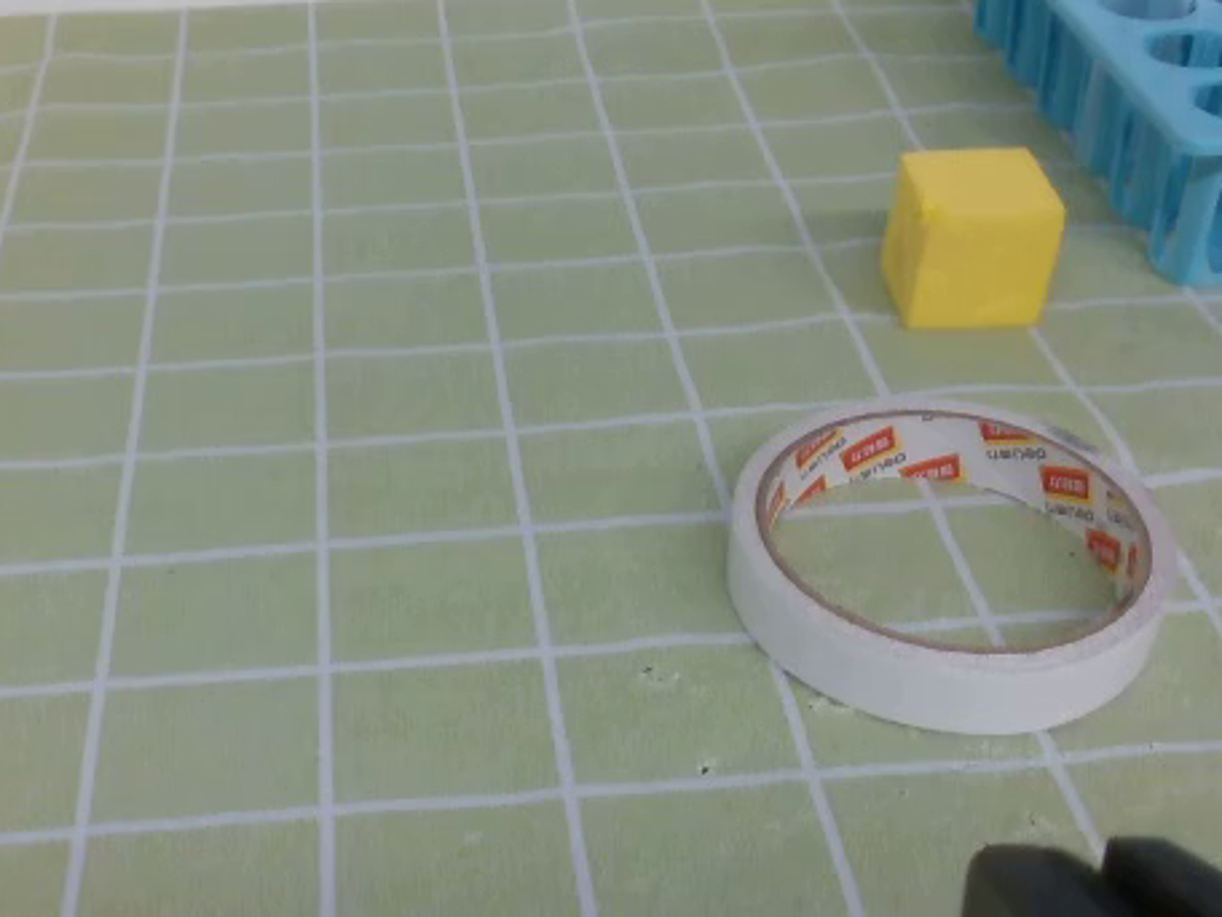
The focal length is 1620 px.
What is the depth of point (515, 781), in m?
0.334
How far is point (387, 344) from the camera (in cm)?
46.3
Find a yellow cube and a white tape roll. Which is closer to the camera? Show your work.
Yellow cube: pixel (968, 234), depth: about 44.0 cm
White tape roll: pixel (947, 567), depth: about 38.1 cm
Comparison: 38.1 < 44.0
Closer to the camera: white tape roll
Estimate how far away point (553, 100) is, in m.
0.580
